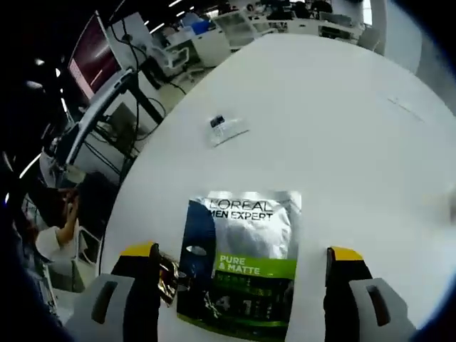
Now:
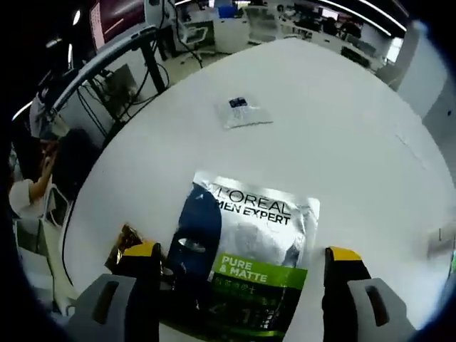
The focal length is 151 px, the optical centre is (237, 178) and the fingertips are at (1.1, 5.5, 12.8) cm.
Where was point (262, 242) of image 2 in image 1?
[250, 239]
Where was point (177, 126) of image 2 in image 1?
[173, 156]
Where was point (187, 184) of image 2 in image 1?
[186, 203]
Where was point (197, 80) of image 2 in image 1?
[183, 109]
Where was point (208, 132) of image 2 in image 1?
[197, 155]
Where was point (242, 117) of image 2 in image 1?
[222, 133]
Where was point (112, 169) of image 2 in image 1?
[128, 203]
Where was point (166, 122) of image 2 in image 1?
[164, 154]
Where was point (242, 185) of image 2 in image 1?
[231, 194]
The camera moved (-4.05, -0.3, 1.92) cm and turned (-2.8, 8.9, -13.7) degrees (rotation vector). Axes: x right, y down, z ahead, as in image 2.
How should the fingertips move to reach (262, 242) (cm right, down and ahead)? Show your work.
Same point in image 1: (250, 239)
Lens distortion: small
With the camera's turn undone = (250, 239) rotated by (2.8, -8.9, 13.7) degrees = (213, 230)
Disparity in x = 213 - 262 = -49 px
Pixels from centre = 213 - 237 = -24 px
Depth = (focal length * move right - pixels from centre * move ahead) / disparity = (151 * (-4.05) - (-24) * 1.92) / (-49) = (-611.55 - (-46.08)) / (-49) = -565.47 / (-49) = 11.5 cm
Right of the camera ~ 2.1 cm
Down from the camera ~ 5.2 cm
Offset = (right, down, depth) - fingertips = (2.1, 5.2, 11.5) - (1.1, 5.5, 12.8) = (1.0, -0.3, -1.3) cm
Between the fingers? yes
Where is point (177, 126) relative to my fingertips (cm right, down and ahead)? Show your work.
Same point in image 1: (173, 156)
Lens distortion: small
With the camera's turn undone = (173, 156) rotated by (2.8, -8.9, 13.7) degrees = (151, 127)
Disparity in x = 151 - 177 = -26 px
Pixels from centre = 151 - 237 = -86 px
Depth = (focal length * move right - pixels from centre * move ahead) / disparity = (151 * (-4.05) - (-86) * 1.92) / (-26) = (-611.55 - (-165.12)) / (-26) = -446.43 / (-26) = 17.2 cm
Right of the camera ~ -7.7 cm
Down from the camera ~ -6.6 cm
Offset = (right, down, depth) - fingertips = (-7.7, -6.6, 17.2) - (1.1, 5.5, 12.8) = (-8.8, -12.1, 4.4) cm
Between the fingers? no
